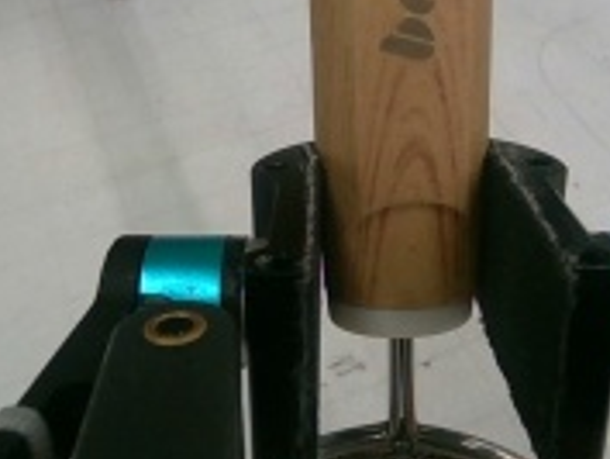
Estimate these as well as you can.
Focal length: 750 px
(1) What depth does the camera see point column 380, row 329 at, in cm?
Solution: About 9.2 centimetres
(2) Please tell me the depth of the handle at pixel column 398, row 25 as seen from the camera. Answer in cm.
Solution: About 8.4 centimetres
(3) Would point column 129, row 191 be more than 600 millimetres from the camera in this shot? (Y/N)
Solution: N
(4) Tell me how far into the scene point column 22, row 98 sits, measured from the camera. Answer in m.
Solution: About 0.269 metres
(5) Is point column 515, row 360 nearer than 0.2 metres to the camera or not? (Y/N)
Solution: Y
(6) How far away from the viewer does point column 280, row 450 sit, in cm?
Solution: About 7.8 centimetres
